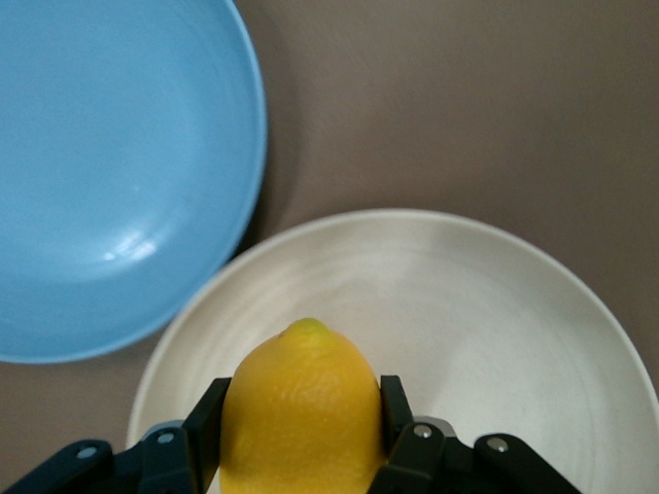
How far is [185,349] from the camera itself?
6.43 inches

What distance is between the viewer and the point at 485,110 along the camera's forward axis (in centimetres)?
18.7

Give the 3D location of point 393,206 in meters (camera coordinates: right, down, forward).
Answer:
(0.029, -0.020, 0.188)

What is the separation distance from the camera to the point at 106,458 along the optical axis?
104 mm

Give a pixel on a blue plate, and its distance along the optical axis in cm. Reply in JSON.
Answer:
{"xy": [103, 155], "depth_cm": 18.1}

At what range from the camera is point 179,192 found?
0.18 metres

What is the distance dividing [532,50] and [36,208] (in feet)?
0.79

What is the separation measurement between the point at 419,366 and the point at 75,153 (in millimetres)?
187

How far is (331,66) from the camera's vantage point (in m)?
0.18

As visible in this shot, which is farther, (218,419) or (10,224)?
(10,224)

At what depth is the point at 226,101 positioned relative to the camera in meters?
0.17

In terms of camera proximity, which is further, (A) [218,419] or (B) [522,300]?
(B) [522,300]

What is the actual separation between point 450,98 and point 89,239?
180 millimetres

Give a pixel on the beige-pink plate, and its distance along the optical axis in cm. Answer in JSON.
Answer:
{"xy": [494, 310], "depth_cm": 18.1}

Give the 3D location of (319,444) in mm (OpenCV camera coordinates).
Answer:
(-4, 59, 119)

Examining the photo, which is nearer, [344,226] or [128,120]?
[344,226]

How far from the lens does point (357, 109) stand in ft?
0.61

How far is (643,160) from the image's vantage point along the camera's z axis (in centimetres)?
18.8

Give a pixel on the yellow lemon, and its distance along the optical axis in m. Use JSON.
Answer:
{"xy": [299, 412], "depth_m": 0.121}

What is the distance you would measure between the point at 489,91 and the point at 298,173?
0.322ft
